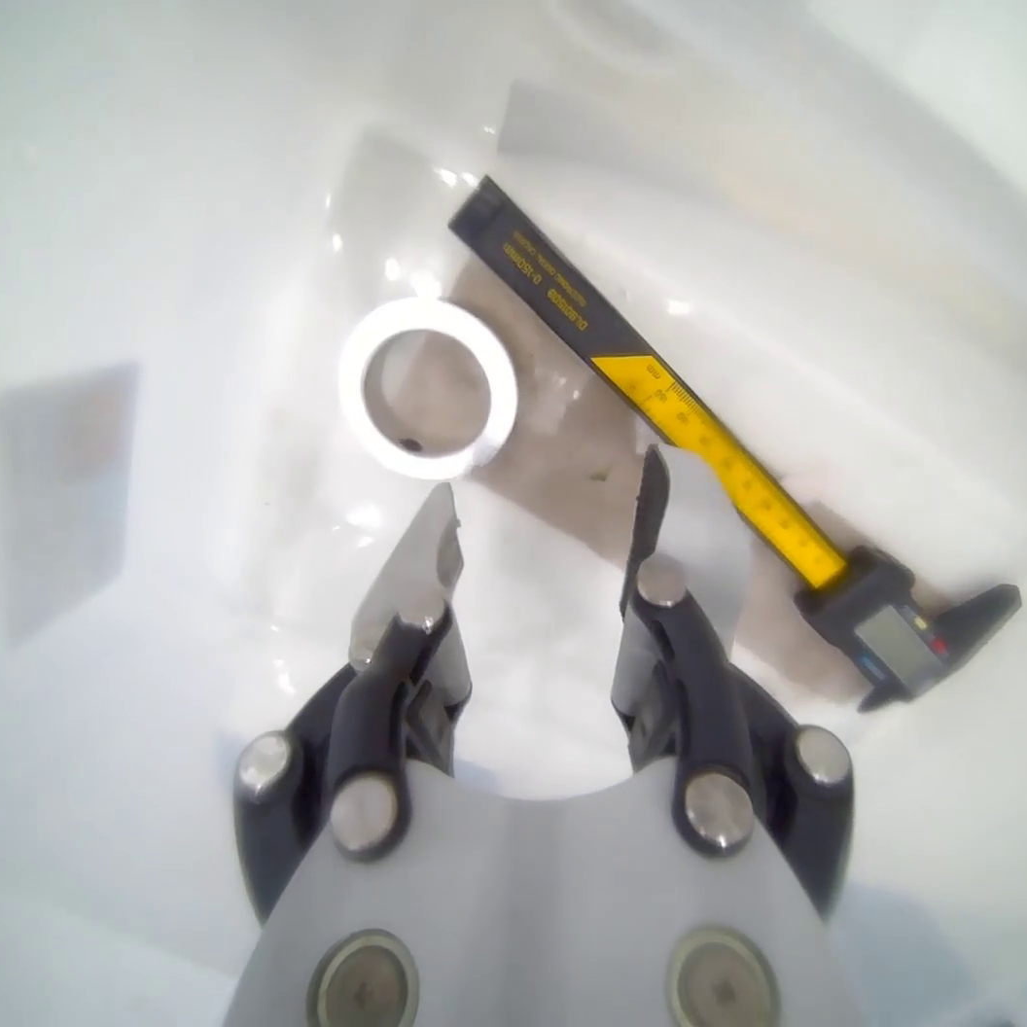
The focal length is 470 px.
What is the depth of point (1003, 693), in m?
0.196
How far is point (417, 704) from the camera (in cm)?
7.5
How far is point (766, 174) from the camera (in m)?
0.121
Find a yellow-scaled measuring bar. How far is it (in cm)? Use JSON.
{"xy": [503, 236], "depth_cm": 12.0}
